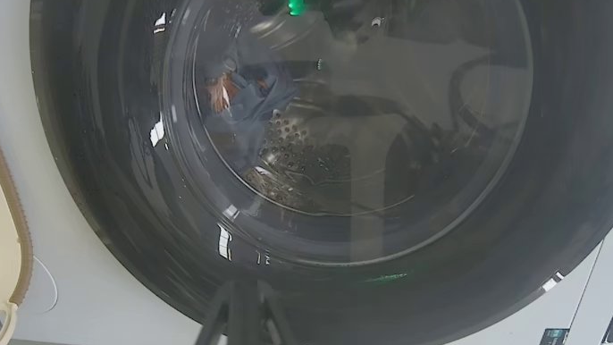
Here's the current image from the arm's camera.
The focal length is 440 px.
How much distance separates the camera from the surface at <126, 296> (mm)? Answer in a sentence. In camera coordinates, the surface at <126, 296> has a depth of 443 mm.
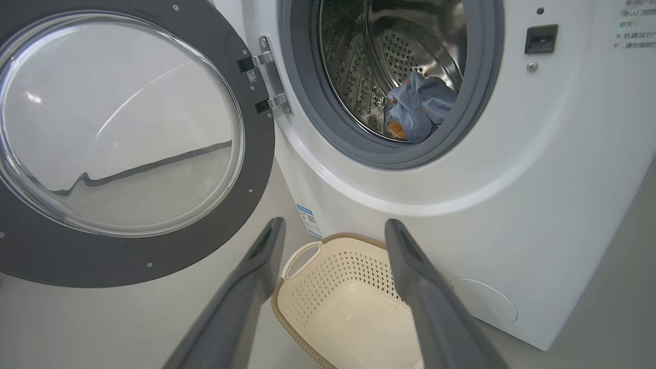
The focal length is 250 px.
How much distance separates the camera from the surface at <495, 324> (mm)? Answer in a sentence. In camera coordinates, the surface at <495, 324> has a depth of 379 mm.
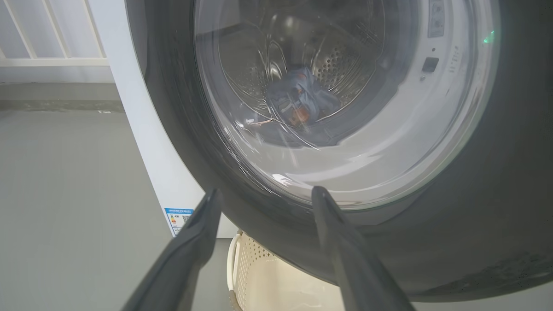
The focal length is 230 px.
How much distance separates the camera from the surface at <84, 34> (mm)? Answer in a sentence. In camera coordinates, the surface at <84, 34> has a depth of 805 mm.
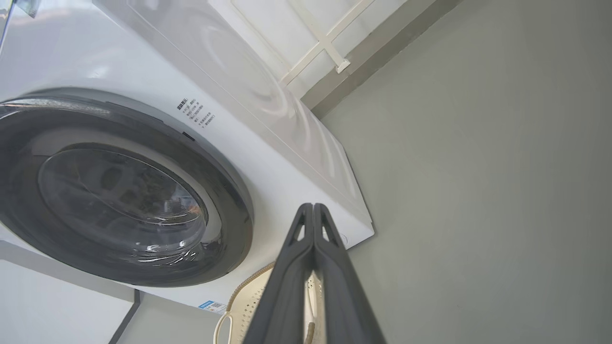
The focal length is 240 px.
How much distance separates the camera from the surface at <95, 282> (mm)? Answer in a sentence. In camera coordinates, the surface at <95, 282> has a depth of 1259 mm.
